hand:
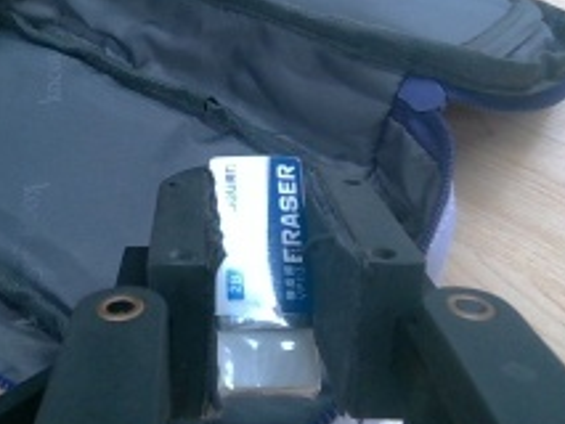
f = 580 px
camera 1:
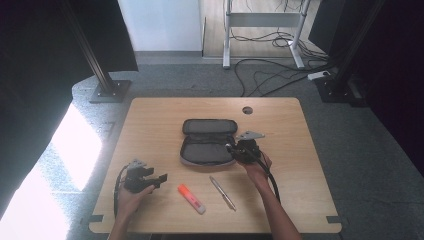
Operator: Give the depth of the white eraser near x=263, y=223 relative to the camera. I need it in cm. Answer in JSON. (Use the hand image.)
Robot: {"estimate_cm": 10}
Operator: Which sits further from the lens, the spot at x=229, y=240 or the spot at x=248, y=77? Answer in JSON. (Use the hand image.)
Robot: {"estimate": "spot at x=248, y=77"}
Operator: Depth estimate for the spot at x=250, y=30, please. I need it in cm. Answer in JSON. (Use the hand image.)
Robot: {"estimate_cm": 20}
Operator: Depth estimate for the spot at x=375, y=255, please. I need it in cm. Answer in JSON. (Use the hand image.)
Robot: {"estimate_cm": 8}
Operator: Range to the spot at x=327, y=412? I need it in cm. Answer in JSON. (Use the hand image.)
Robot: {"estimate_cm": 12}
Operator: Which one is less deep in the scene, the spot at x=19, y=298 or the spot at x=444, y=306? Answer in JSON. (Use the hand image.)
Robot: {"estimate": "spot at x=444, y=306"}
